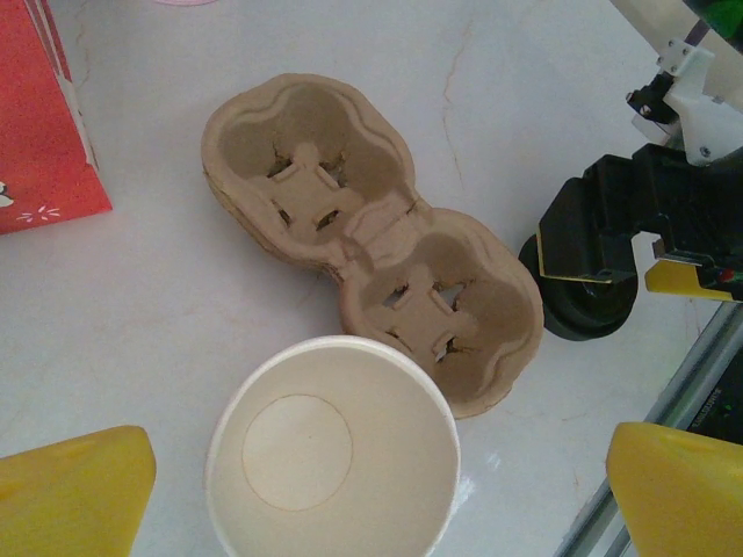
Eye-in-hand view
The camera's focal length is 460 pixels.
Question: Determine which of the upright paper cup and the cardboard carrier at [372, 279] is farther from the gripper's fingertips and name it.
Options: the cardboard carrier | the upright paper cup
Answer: the upright paper cup

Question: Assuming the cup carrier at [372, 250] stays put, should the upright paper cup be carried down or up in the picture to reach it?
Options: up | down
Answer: up

